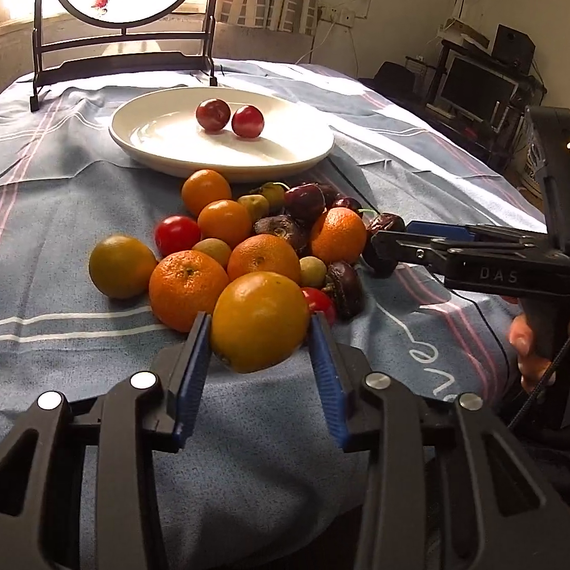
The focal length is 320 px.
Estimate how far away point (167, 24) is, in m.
1.009
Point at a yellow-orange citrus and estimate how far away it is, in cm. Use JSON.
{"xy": [260, 319], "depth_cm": 10.8}
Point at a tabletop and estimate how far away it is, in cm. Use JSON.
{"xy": [4, 234], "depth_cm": 19.7}
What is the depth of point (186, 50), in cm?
110.4
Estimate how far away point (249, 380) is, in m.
0.133
